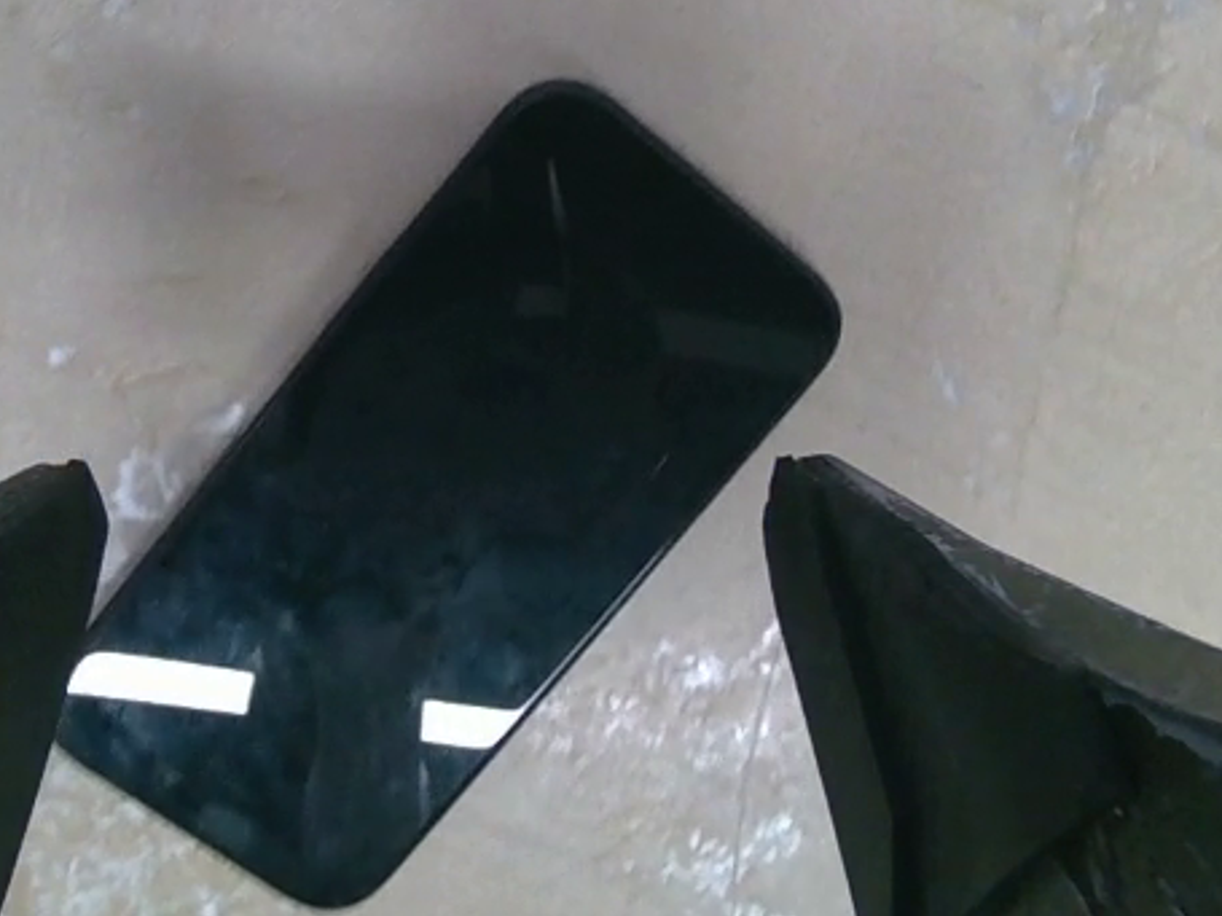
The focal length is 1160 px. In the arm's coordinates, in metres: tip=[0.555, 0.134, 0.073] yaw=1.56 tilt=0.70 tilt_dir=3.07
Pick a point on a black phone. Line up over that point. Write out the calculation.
Black phone: at (562, 358)
Where the gripper would land: (435, 392)
Offset right in the picture ≈ 0.022 m
Offset up in the picture ≈ 0.005 m
Picture right, in the arm's axes = (cos(yaw), sin(yaw)) = (cos(1.56), sin(1.56)) = (0.011, 1.000)
Picture up, in the arm's axes = (-sin(yaw), cos(yaw)) = (-1.000, 0.011)
Move = offset right × picture right + offset up × picture up = 0.022 × (0.011, 1.000) + 0.005 × (-1.000, 0.011) = (-0.005, 0.022) m
Goal = tip + move = (0.555, 0.134) + (-0.005, 0.022) = (0.550, 0.156) m
Distance to move = √((-0.005)² + 0.022²) = 0.023 m
Lined up before the move (within 0.02 m)? 0.023 ≥ 0.02, so no
